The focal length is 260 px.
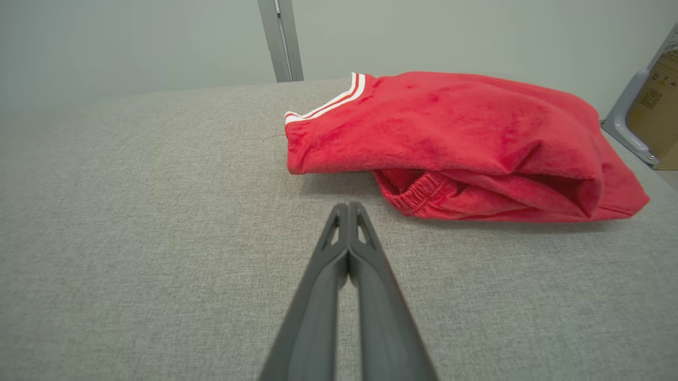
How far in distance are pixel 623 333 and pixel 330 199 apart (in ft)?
0.585

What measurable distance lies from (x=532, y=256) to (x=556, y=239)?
23 millimetres

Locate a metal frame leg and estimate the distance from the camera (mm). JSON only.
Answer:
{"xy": [619, 124], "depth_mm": 672}

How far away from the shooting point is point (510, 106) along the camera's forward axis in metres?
0.161

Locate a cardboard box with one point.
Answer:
[659, 106]

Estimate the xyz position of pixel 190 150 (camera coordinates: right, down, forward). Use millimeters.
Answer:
(-146, -41, 255)

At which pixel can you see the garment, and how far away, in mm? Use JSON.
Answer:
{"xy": [450, 133], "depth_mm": 163}

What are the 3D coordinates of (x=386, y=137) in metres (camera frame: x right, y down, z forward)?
(0.031, -0.035, 0.167)

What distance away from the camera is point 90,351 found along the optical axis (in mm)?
140

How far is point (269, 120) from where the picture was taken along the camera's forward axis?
0.285 m

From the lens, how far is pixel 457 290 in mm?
145

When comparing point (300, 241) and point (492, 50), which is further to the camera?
point (492, 50)

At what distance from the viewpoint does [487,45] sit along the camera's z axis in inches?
23.42

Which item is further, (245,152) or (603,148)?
(245,152)

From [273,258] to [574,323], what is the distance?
16.8 centimetres

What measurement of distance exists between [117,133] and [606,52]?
991 mm

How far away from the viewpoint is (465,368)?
0.394 ft

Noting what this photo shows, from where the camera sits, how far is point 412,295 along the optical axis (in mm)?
147

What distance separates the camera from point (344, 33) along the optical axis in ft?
1.941
